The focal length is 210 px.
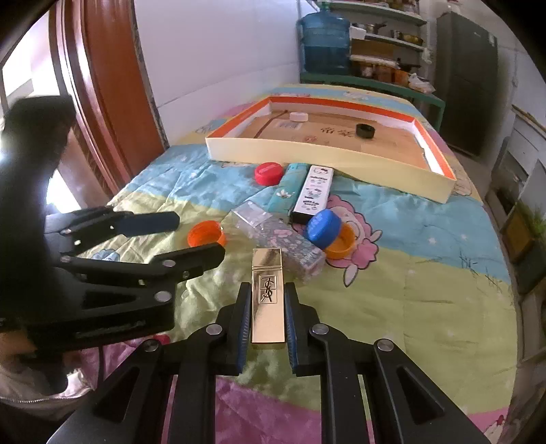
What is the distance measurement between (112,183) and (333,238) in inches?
15.12

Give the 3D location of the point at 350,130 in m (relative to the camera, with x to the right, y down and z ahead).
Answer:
(0.127, -0.159, 0.281)

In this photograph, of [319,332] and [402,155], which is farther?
[402,155]

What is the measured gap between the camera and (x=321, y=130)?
284mm

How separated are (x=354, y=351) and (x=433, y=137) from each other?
45.6 centimetres

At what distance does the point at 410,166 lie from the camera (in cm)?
16.7

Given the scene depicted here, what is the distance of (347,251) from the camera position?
0.141m

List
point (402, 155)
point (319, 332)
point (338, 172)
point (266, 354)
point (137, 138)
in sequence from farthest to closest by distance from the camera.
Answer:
point (137, 138), point (402, 155), point (338, 172), point (266, 354), point (319, 332)

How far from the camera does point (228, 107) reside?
0.443 metres

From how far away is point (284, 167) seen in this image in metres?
0.229

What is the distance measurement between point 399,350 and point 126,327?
4.03 inches

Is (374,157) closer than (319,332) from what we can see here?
No

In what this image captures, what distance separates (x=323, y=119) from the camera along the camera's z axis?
0.329 m

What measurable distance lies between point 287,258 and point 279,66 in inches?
33.30

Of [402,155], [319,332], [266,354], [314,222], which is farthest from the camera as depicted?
[402,155]

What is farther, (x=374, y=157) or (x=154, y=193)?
(x=154, y=193)

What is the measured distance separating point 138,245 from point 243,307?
0.140 metres

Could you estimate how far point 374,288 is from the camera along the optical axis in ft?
0.420

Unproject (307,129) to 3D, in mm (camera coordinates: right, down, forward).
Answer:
(59, -159, 289)

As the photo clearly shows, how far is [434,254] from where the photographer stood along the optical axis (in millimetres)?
137

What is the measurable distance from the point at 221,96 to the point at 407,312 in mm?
518

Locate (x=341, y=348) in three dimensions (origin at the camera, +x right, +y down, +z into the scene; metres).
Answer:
(0.026, 0.041, 0.064)

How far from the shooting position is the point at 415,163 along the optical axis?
0.224 metres
